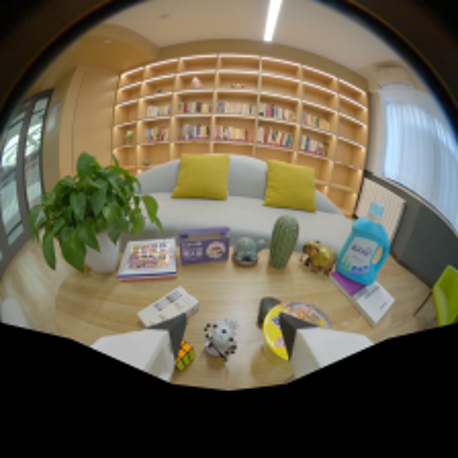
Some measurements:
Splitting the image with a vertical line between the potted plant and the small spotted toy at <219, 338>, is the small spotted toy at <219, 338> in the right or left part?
right
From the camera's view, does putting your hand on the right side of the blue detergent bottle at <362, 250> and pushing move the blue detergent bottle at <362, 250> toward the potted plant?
yes
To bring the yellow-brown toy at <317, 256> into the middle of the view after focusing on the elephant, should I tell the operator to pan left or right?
right
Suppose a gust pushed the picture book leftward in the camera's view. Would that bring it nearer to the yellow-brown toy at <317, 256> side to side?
no
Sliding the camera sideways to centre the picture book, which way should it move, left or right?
left
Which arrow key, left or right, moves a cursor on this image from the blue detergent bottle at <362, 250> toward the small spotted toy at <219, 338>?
left
